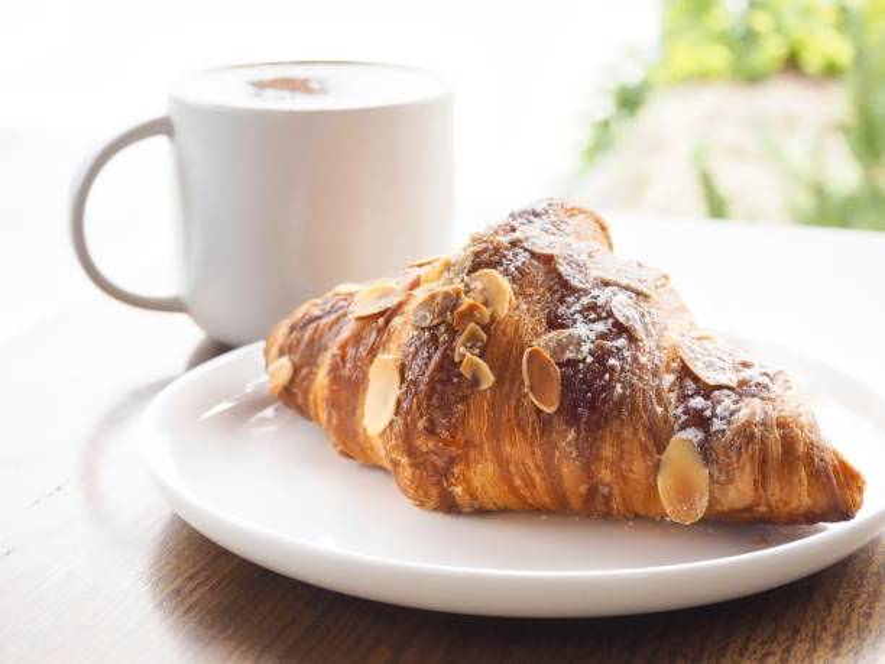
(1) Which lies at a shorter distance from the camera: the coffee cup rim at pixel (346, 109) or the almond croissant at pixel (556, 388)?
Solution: The almond croissant is closer.
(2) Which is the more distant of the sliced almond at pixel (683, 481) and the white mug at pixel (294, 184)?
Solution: The white mug, by depth.
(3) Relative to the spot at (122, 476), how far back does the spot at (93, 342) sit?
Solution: Roughly 3.9 inches farther from the camera.
